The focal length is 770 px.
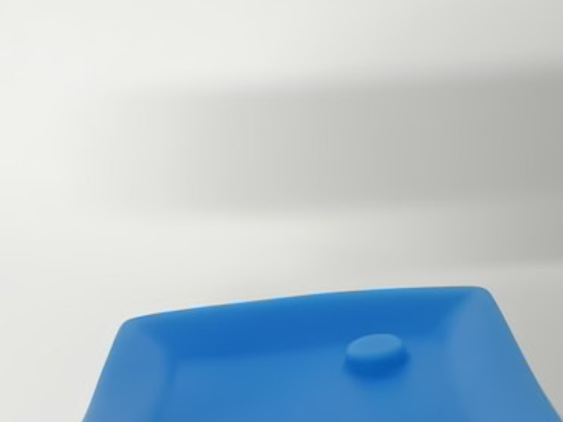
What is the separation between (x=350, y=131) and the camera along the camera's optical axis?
27.2cm

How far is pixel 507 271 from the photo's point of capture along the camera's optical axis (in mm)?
279

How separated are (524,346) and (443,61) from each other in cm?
11.0

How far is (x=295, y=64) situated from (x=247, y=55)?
16mm

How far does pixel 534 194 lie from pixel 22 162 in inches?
7.17

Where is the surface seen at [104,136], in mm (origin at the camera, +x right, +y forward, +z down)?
(-62, 278, -26)

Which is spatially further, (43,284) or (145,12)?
(43,284)

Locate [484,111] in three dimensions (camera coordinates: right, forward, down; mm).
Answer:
(70, 267, -34)

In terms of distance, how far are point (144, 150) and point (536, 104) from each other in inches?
5.40

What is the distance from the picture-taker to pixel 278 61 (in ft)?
0.882

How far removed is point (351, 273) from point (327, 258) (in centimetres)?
1.1

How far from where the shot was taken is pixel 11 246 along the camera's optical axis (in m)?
0.290

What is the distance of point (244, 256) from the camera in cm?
28.4

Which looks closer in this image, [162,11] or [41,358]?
[162,11]

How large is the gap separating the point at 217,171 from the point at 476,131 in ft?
0.302

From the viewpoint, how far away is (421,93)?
267 mm

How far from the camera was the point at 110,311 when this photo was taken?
0.292 metres

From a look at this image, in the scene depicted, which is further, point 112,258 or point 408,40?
point 112,258

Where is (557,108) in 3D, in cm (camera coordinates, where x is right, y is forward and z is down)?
(9.5, 26.5, -3.5)

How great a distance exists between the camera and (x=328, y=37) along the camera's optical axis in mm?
266

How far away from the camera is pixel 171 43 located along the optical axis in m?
0.270
